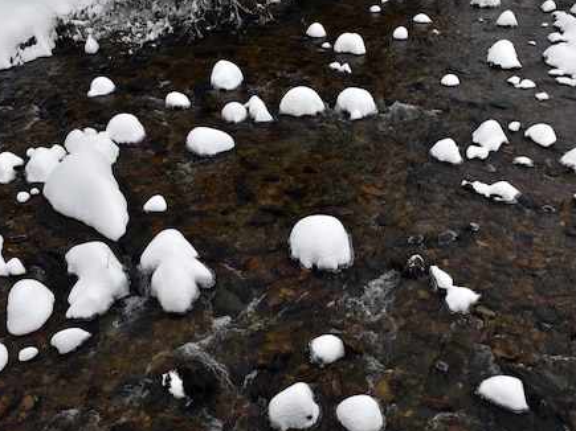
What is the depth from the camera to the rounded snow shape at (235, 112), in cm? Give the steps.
Opposite edges: (220, 112), (247, 112)
Physical size across the view ~ 32.9 cm
Size in the image = 247 - 220 = 27 px
Focal length ~ 560 px
Depth = focal length * physical size / size in the image = 560 * 32.9 / 27 = 682.4 cm
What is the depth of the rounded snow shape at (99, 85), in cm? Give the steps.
Opposite edges: (89, 87), (115, 87)
Physical size across the view ~ 34.7 cm
Size in the image = 115 - 89 = 26 px
Depth = focal length * physical size / size in the image = 560 * 34.7 / 26 = 747.4 cm
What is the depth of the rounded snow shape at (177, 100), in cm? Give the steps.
Opposite edges: (164, 100), (191, 102)
Physical size across the view ~ 33.3 cm
Size in the image = sqrt((191 - 164)**2 + (102 - 100)**2) = 27 px
Depth = focal length * physical size / size in the image = 560 * 33.3 / 27 = 690.7 cm
